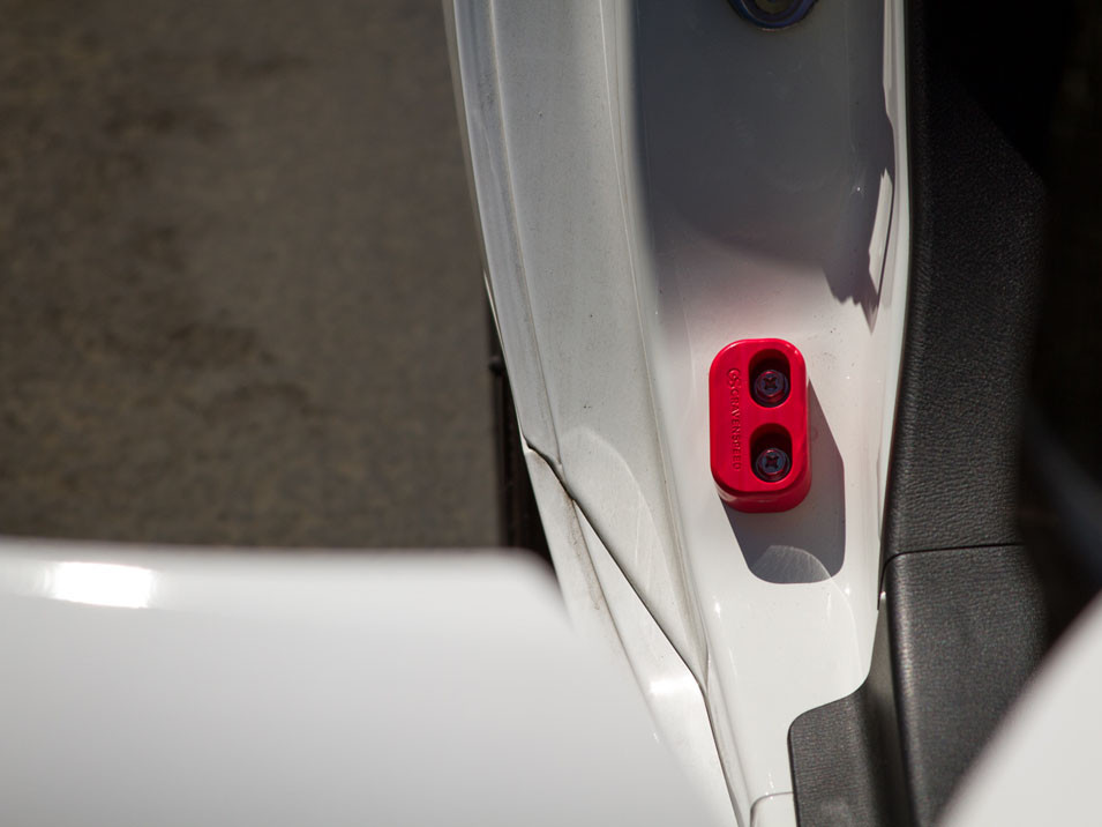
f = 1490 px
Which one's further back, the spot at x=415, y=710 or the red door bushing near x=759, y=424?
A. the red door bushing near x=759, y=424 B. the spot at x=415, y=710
A. the red door bushing near x=759, y=424
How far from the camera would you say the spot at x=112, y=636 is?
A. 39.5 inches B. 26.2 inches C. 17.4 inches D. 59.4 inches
C. 17.4 inches
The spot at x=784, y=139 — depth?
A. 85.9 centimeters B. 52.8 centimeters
B. 52.8 centimeters
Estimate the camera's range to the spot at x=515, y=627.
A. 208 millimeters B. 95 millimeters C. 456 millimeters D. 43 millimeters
C. 456 millimeters
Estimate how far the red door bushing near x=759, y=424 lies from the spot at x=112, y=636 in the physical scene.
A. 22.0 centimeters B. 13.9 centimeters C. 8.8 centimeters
A. 22.0 centimeters
